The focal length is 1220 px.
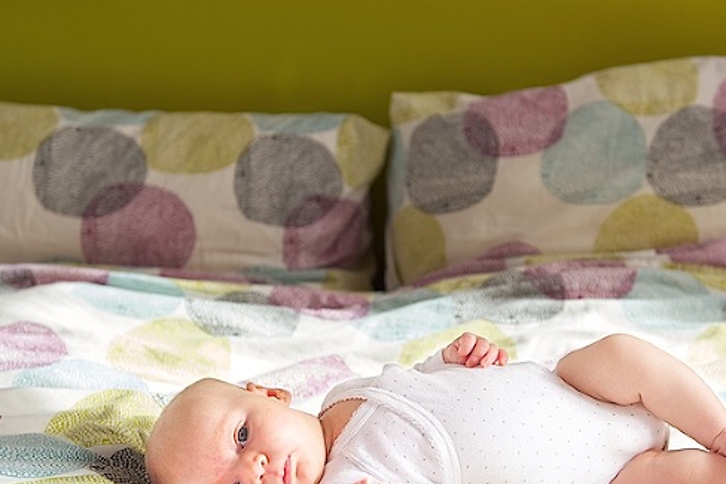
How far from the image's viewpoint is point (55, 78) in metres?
2.56

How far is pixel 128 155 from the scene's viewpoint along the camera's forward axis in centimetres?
229

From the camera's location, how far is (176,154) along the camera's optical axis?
2.29 metres

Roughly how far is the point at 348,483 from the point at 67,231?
4.02 feet

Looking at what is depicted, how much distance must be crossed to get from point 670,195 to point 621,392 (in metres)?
0.87

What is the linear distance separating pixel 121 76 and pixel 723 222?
1246mm

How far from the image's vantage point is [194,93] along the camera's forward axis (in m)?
2.51

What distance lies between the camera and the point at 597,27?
7.94 feet

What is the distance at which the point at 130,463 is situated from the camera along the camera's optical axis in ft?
4.28

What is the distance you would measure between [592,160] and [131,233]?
2.75ft

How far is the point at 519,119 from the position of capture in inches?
86.1

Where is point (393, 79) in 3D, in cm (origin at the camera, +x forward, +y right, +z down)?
(247, 6, -33)

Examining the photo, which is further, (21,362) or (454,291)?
(454,291)

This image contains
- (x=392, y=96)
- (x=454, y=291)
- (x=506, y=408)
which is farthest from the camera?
(x=392, y=96)

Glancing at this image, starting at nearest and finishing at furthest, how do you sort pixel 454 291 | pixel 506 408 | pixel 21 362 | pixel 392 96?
pixel 506 408 → pixel 21 362 → pixel 454 291 → pixel 392 96

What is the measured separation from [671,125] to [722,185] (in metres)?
0.14

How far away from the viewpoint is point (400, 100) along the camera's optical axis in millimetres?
2308

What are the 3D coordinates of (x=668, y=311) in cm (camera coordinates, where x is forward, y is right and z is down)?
(181, 46, 10)

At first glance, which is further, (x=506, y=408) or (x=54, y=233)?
(x=54, y=233)

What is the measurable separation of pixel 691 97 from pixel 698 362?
68 centimetres

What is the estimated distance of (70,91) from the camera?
2558mm

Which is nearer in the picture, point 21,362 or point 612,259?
point 21,362

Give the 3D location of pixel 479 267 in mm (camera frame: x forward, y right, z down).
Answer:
(2084, 199, 43)
